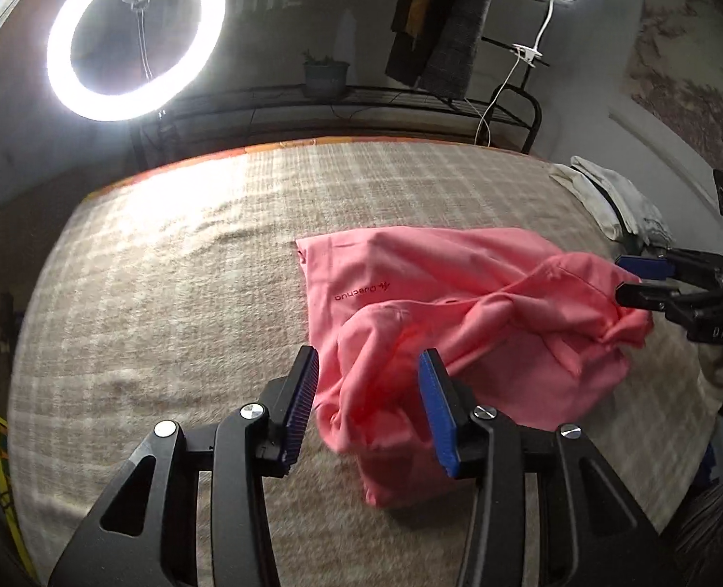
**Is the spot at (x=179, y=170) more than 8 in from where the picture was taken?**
Yes

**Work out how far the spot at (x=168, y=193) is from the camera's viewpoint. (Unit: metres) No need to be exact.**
Approximately 0.29 m

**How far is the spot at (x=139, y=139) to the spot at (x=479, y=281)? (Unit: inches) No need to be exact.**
Approximately 35 in

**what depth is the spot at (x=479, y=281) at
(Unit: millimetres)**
Approximately 218 mm

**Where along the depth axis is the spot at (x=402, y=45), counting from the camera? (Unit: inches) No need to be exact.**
Approximately 29 in

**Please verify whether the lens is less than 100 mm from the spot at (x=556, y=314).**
No

